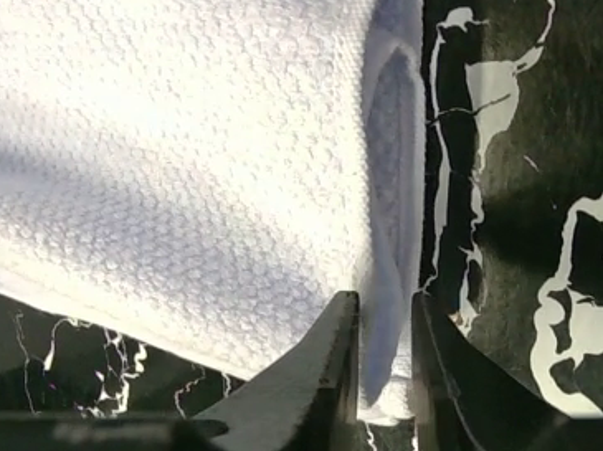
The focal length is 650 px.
The towel at [137, 136] lies ahead of the gripper tips, along the gripper axis, by 5.0cm.
The side offset from the fingertips to the towel at [137, 136] works out to 6.7cm to the left.
